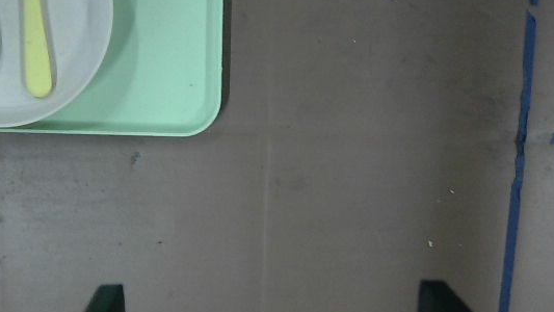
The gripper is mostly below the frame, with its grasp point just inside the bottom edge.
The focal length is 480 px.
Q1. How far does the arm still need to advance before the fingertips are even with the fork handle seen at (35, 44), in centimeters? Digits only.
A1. 27.0

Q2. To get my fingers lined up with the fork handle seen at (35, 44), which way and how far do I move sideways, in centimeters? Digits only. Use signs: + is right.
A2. -18.5

